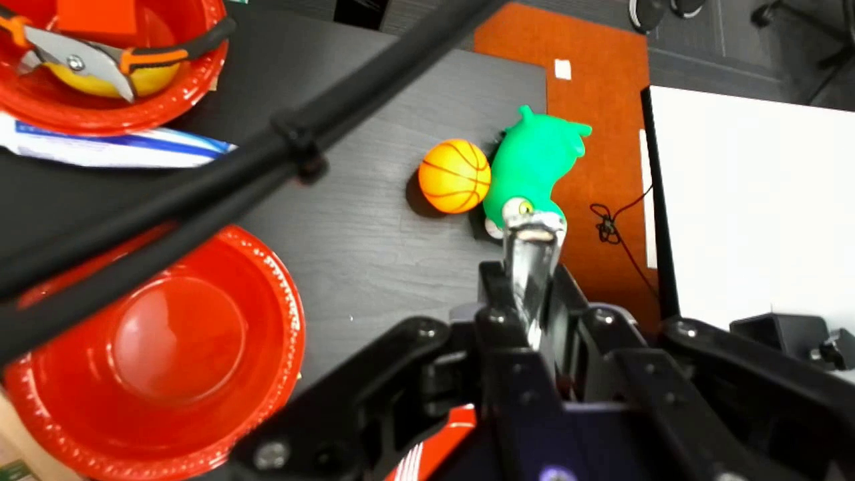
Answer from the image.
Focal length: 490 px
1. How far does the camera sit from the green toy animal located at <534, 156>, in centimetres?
43.9
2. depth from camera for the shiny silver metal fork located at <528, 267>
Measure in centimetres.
15.2
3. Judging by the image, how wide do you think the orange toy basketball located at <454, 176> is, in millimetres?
63
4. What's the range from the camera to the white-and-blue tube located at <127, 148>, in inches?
13.9
